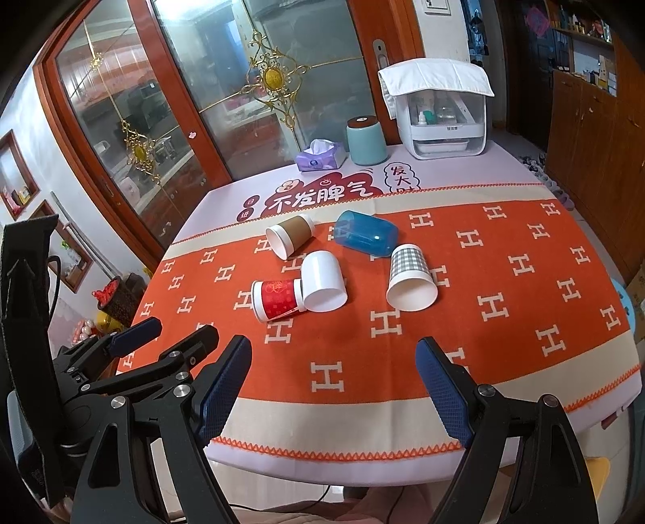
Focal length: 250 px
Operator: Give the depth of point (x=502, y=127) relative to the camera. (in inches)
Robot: It's roughly 85.8 inches from the lens.
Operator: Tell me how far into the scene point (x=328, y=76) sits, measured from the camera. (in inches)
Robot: It's roughly 24.6 inches from the lens.
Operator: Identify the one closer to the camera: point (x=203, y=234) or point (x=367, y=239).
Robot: Point (x=367, y=239) is closest.
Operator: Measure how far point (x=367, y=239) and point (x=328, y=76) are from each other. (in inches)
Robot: Around 24.9 inches.
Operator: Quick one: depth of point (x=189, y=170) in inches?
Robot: 68.9 inches from the camera.
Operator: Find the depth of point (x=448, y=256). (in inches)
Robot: Close to 16.2 inches.
